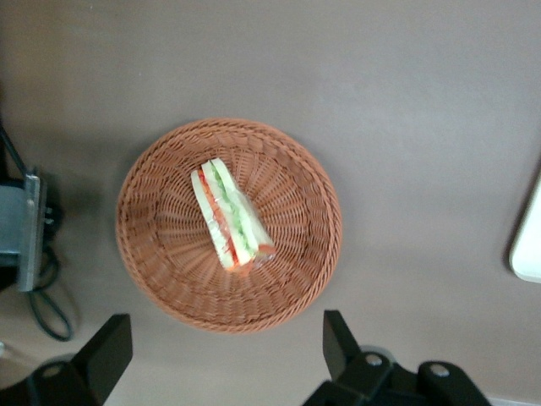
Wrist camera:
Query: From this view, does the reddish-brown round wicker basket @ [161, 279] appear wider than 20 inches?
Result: No
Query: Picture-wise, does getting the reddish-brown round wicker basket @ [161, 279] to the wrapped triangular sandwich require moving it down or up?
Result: Up
